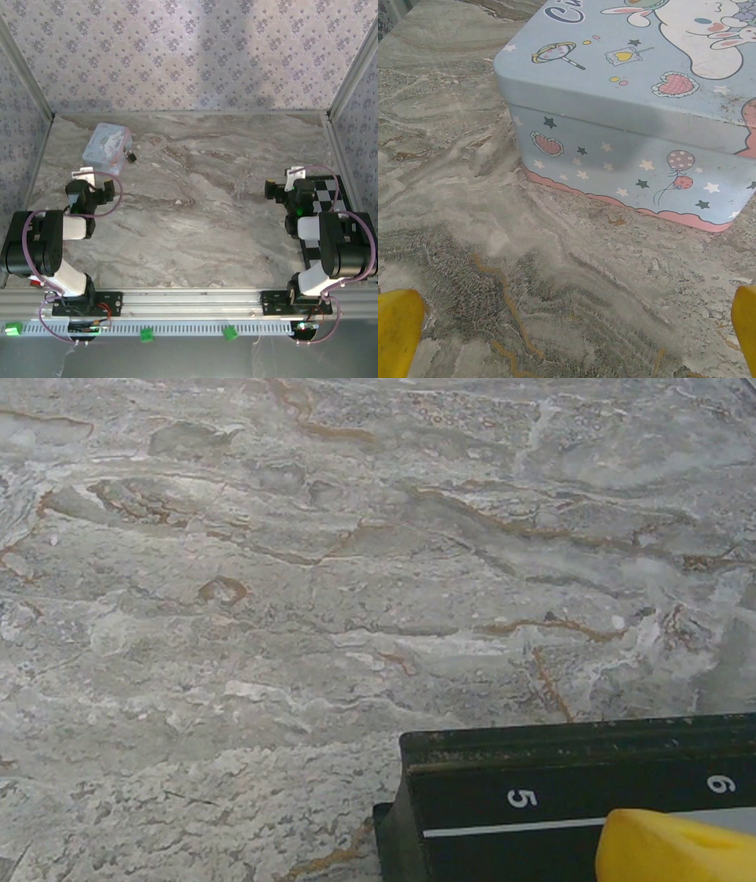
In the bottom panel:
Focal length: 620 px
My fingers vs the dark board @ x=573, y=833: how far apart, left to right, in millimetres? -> I'd say 51 millimetres right.
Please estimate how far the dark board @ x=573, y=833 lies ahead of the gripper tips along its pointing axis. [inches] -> 0.6 inches more.
